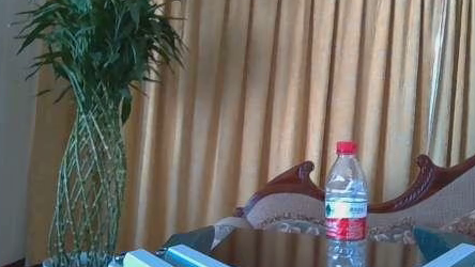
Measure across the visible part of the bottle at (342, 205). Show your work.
Real size ≈ 6.3 cm
Edge pixels: (325, 205), (367, 205)
Size in the image = 367 - 325 = 42 px
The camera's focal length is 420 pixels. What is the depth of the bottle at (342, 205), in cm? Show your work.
Distance = focal length · real size / size in the image = 420 · 6.3 / 42 = 63.0 cm
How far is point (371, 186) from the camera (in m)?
2.530
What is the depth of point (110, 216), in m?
2.043
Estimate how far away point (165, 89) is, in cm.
268.0
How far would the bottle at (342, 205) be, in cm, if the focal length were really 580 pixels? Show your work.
Distance = focal length · real size / size in the image = 580 · 6.3 / 42 = 87.0 cm
